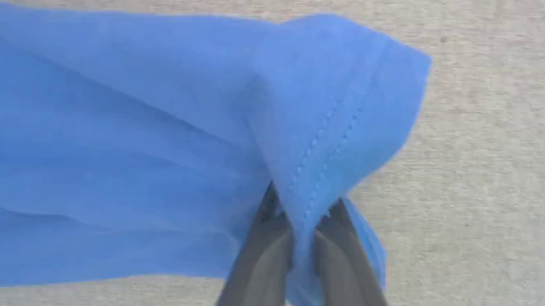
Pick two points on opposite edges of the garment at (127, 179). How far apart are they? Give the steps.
Actual size ≈ 12.2 cm
Opposite edges: (123, 275), (135, 14)
Size in pixels = √((135 - 123)² + (275 - 14)²) = 261 px
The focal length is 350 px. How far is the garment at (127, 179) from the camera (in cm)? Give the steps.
Depth = focal length · actual size / size in pixels = 350 · 12.2 / 261 = 16.4 cm
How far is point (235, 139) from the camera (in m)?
0.142
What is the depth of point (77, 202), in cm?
15.4
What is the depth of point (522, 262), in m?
0.158
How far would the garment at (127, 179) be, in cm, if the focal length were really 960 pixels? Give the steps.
Depth = focal length · actual size / size in pixels = 960 · 12.2 / 261 = 44.9 cm
